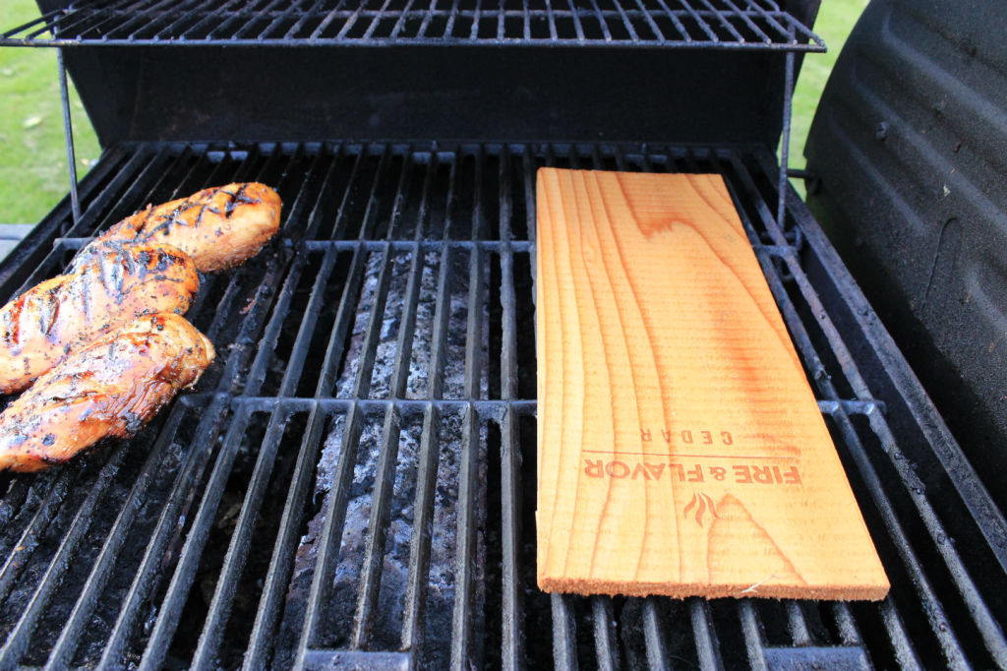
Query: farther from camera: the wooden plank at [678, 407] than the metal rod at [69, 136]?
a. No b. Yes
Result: a
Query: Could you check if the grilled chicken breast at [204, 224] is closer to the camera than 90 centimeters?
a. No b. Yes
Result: b
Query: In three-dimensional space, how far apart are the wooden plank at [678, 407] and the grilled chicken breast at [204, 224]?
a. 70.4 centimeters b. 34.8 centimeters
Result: b
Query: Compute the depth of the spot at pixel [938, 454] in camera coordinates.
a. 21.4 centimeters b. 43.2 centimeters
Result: b
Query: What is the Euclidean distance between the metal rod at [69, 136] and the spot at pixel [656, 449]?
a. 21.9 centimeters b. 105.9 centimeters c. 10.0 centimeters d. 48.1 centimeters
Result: d
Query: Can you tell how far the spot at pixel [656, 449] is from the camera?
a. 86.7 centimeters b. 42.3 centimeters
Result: b
